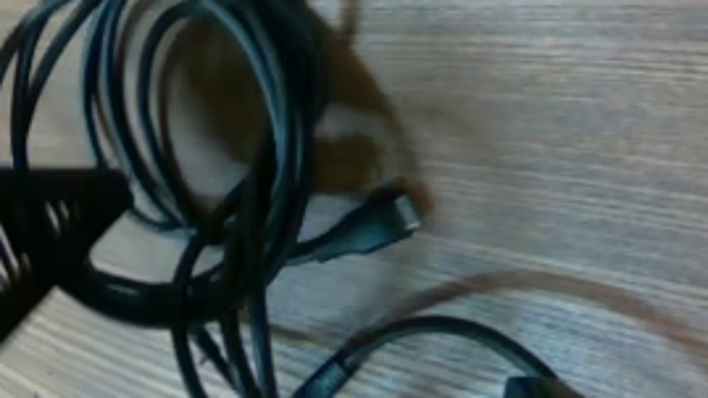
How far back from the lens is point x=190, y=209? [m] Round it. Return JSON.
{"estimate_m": 0.34}
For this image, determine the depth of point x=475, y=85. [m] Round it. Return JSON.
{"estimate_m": 0.25}
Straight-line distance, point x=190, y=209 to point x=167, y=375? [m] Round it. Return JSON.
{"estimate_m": 0.09}
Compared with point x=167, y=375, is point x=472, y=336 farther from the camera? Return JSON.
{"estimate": false}
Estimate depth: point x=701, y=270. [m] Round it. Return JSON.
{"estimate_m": 0.24}
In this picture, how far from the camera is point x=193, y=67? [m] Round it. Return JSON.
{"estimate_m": 0.32}
